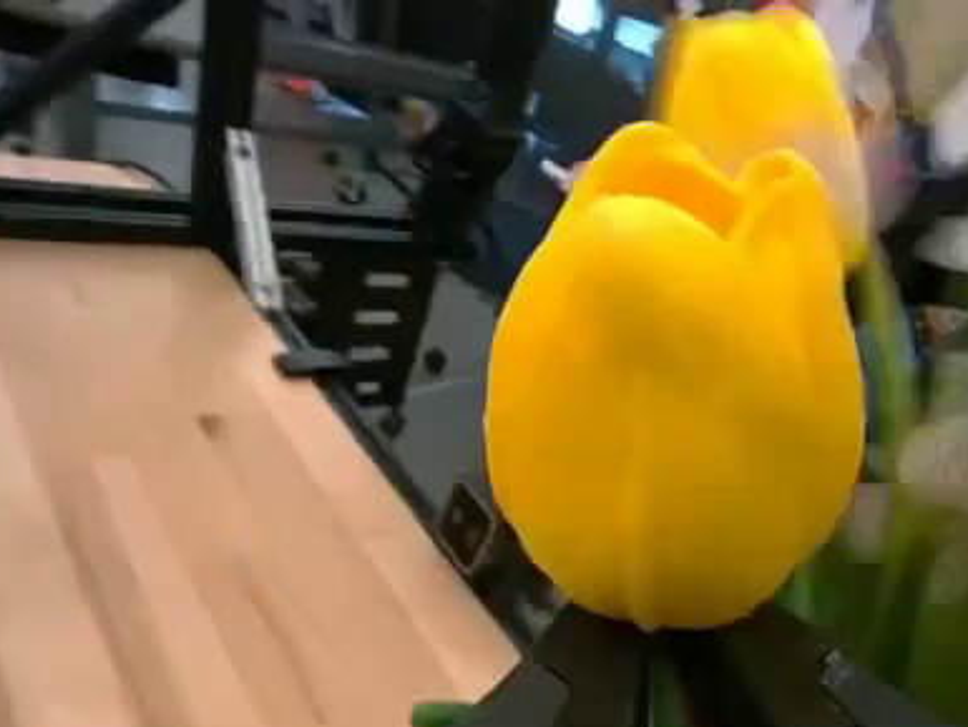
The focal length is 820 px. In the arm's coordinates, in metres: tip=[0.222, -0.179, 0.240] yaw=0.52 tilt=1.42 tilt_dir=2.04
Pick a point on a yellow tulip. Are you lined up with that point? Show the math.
Yellow tulip: at (677, 413)
Where the gripper would land if it went straight down: below the picture
Gap right in the picture ≈ -0.012 m
Gap up in the picture ≈ -0.014 m (measured in the arm's xy plane; from this camera angle, the point appears above the landing spot)
Picture right, in the arm's axes = (cos(yaw), sin(yaw)) = (cos(0.52), sin(0.52)) = (0.868, 0.497)
Picture up, in the arm's axes = (-sin(yaw), cos(yaw)) = (-0.497, 0.868)
Move = gap right × picture right + gap up × picture up = -0.012 × (0.868, 0.497) + (-0.014) × (-0.497, 0.868) = (-0.003, -0.018) m
Goal = tip + move = (0.222, -0.179) + (-0.003, -0.018) = (0.219, -0.197) m
Length of the move = √((-0.003)² + (-0.018)²) = 0.018 m
Lined up (within 0.02 m)? 0.018 < 0.02, so yes
